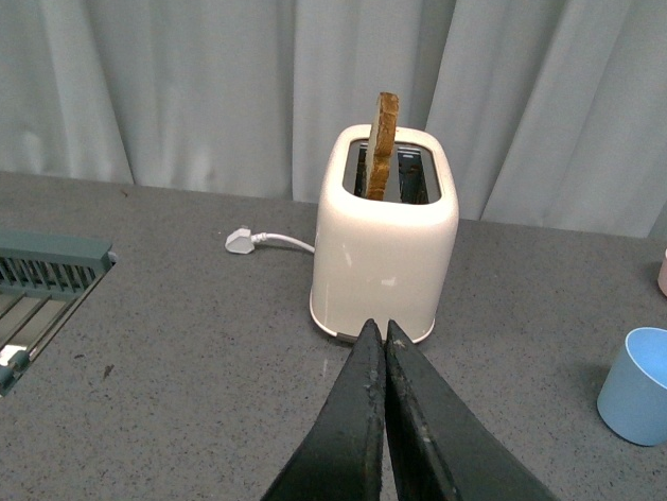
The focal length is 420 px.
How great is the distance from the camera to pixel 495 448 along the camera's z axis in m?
0.06

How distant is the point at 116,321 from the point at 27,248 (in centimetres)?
19.8

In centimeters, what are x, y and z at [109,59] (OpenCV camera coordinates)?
(-32.1, -27.3, 60.9)

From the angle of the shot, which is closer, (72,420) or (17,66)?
(72,420)

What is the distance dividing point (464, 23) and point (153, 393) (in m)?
0.54

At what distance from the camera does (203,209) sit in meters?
0.66

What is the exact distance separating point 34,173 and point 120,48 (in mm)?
289

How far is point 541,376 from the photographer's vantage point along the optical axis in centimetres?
42.8

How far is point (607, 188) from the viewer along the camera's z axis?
62.6cm

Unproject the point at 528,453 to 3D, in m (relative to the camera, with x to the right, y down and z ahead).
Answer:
(0.169, 0.175, 0.359)

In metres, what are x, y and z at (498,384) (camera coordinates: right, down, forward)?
(0.164, 0.133, 0.416)

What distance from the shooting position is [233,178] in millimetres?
693

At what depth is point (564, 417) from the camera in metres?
0.39

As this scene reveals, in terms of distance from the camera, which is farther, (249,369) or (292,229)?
(292,229)

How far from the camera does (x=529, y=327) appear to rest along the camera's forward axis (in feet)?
1.59

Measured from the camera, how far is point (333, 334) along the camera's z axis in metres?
0.43

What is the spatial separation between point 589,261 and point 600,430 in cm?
29.6

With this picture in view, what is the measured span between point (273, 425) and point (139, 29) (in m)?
0.55

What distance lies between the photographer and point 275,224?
631 mm

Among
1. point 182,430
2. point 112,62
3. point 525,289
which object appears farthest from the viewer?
point 112,62

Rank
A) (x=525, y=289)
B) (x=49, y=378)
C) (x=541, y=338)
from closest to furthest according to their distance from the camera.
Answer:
(x=49, y=378) < (x=541, y=338) < (x=525, y=289)

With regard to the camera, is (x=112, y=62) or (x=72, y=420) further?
(x=112, y=62)

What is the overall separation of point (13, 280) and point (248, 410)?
426 mm
